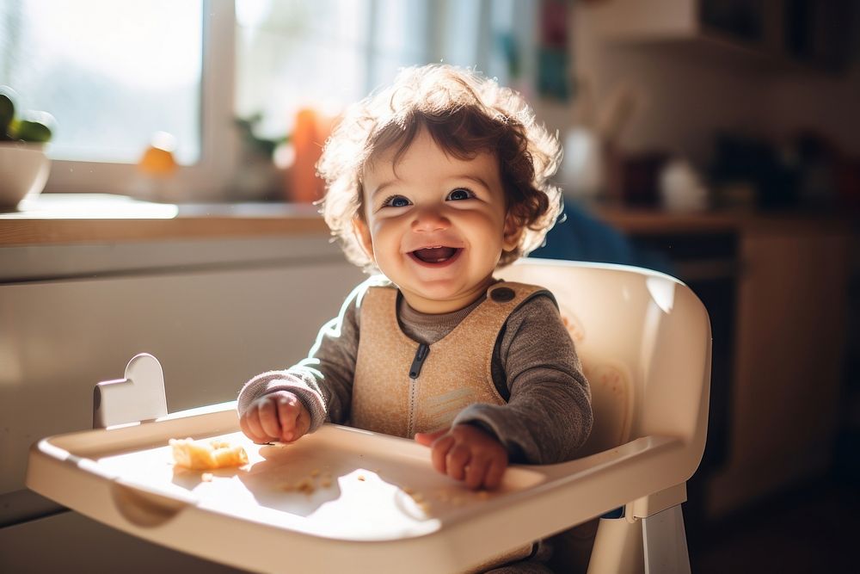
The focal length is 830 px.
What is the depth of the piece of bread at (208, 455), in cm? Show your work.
Opposite edges: (171, 454), (248, 455)
True size ≈ 6.8 cm
Size in the image = √((248 − 171)² + (455 − 454)²) = 77 px
Depth = focal length × true size ÷ size in the image = 830 × 6.8 ÷ 77 = 73.3 cm
